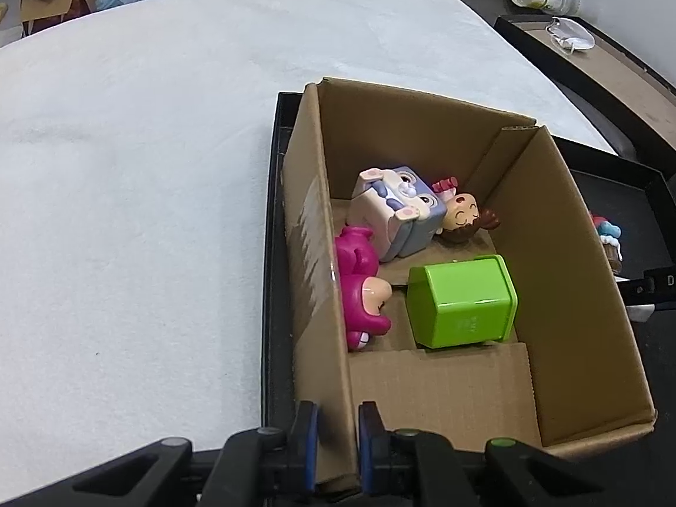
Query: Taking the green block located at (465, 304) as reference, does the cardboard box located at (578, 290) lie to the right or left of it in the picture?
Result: Right
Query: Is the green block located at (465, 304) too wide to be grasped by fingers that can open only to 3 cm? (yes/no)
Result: Yes
